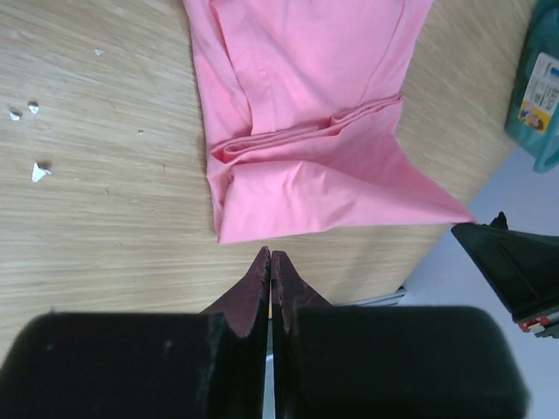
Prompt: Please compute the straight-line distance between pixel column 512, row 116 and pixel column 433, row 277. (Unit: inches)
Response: Roughly 16.7 in

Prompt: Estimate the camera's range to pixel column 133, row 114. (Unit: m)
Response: Roughly 0.240 m

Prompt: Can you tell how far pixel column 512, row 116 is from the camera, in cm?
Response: Roughly 55.3 cm

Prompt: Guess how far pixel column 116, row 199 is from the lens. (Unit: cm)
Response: Roughly 27.5 cm

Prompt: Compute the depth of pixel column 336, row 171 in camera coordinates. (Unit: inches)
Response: Roughly 12.4 in

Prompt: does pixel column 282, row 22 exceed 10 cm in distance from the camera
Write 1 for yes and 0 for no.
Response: 1

